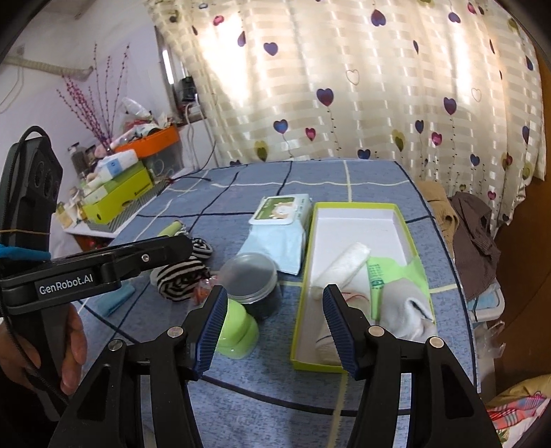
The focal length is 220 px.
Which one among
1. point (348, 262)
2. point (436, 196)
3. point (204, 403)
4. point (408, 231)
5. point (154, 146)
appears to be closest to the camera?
point (204, 403)

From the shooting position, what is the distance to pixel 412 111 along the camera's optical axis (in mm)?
500

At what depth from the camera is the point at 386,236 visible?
0.330m

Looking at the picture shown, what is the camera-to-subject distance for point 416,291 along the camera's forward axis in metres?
0.179

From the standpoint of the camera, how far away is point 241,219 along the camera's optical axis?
0.437m

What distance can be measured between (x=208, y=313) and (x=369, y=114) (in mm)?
706

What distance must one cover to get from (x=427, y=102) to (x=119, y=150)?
45.74 inches

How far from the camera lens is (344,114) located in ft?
1.991

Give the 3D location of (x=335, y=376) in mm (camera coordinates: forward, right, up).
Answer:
(173, 62, -155)

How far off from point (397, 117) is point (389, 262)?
54.0 centimetres

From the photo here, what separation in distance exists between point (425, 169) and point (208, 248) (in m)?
0.753

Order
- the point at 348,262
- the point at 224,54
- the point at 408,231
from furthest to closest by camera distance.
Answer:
1. the point at 224,54
2. the point at 408,231
3. the point at 348,262

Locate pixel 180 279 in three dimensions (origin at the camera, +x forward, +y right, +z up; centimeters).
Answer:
(28.2, -13.8, -8.0)

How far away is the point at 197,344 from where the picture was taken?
0.068 m

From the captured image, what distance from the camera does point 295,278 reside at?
293 millimetres

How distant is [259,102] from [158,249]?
640 mm

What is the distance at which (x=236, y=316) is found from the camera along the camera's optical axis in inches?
7.65

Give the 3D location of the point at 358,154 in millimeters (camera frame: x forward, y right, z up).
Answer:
(661, 280, 237)

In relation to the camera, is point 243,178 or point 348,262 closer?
point 348,262

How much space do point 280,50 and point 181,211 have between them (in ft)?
1.910

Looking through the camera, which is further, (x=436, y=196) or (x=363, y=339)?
(x=436, y=196)

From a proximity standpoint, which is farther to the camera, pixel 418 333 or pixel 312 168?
pixel 312 168

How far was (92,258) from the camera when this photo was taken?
0.242ft
